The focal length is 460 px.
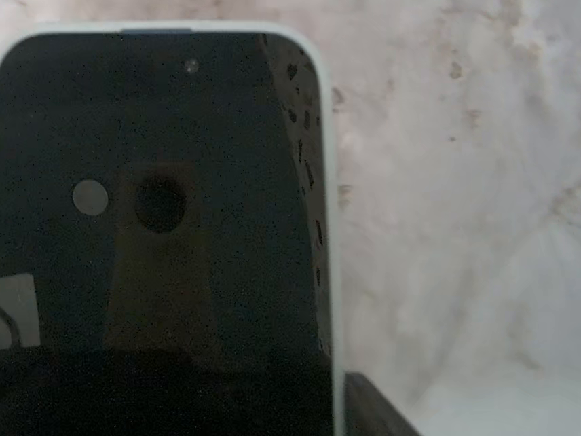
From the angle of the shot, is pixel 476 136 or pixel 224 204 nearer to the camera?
pixel 224 204

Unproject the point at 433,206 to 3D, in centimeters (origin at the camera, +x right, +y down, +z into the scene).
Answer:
(3.9, -0.5, 15.0)

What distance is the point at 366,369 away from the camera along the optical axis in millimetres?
144

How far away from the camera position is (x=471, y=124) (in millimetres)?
154

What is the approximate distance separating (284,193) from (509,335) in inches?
3.43

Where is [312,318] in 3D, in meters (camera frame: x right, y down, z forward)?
(0.003, 0.018, 0.100)

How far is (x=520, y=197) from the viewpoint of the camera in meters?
0.16

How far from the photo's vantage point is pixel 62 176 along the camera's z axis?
3.35 inches

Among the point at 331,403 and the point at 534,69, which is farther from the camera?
the point at 534,69

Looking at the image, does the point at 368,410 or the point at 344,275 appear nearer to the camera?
the point at 368,410

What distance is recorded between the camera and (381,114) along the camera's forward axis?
0.15 meters

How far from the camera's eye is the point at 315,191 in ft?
0.33

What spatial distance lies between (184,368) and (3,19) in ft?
0.37

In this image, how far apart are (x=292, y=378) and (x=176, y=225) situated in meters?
0.04

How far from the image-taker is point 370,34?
0.15 m

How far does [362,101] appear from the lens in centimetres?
14.6

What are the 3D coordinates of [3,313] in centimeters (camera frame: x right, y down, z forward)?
(-5.6, 1.8, 8.2)

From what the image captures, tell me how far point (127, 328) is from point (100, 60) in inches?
2.03

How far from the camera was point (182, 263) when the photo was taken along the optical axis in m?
0.09
